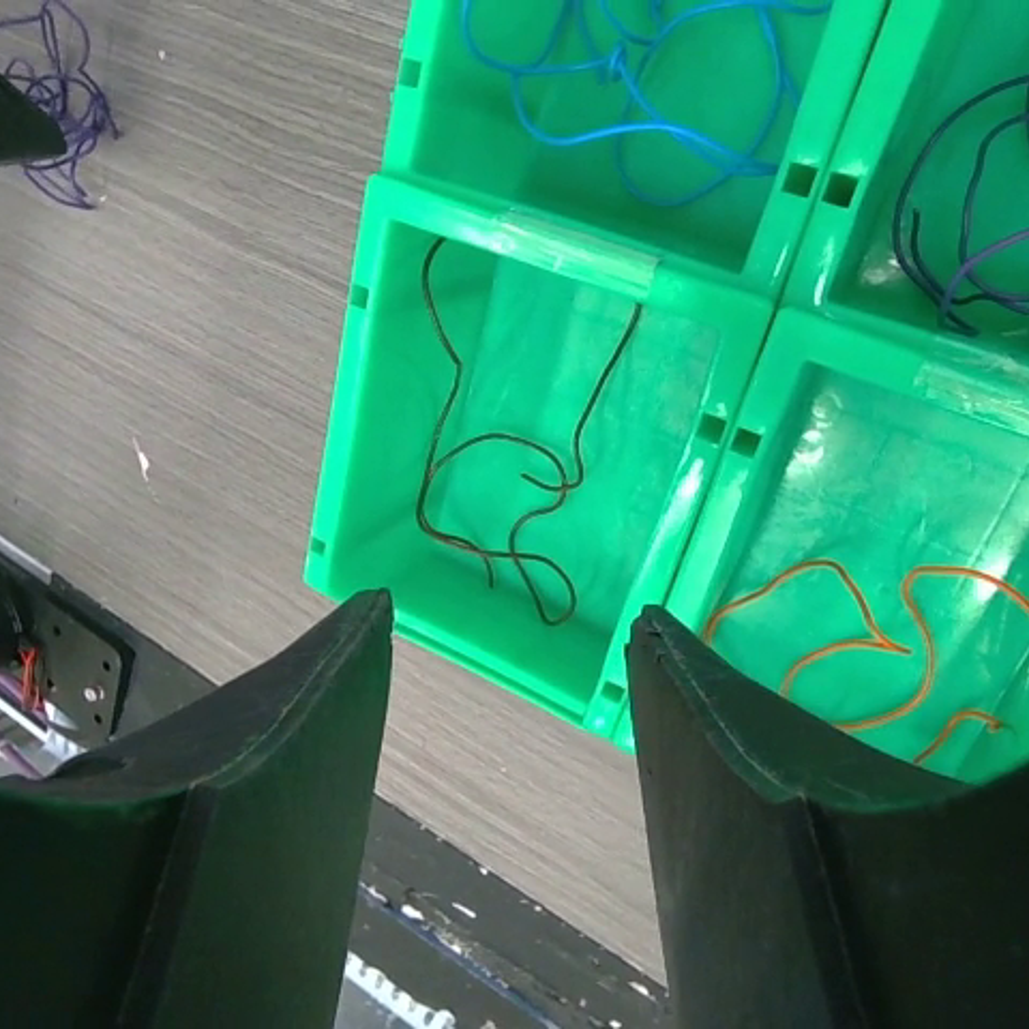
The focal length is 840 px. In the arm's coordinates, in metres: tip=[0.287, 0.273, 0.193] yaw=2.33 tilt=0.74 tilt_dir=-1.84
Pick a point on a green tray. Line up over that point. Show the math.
Green tray: pixel (534, 294)
Where the gripper would land: (656, 501)
Offset right in the picture ≈ -0.069 m
Offset up in the picture ≈ 0.055 m
Picture right, in the arm's axes = (cos(yaw), sin(yaw)) = (cos(2.33), sin(2.33)) = (-0.688, 0.725)
Picture up, in the arm's axes = (-sin(yaw), cos(yaw)) = (-0.725, -0.688)
Move = offset right × picture right + offset up × picture up = -0.069 × (-0.688, 0.725) + 0.055 × (-0.725, -0.688) = (0.008, -0.088) m
New position = tip + move = (0.287, 0.273) + (0.008, -0.088) = (0.295, 0.185) m
Length of the move = √(0.008² + (-0.088)²) = 0.088 m
Lined up before the move (within 0.02 m)? 0.088 ≥ 0.02, so no
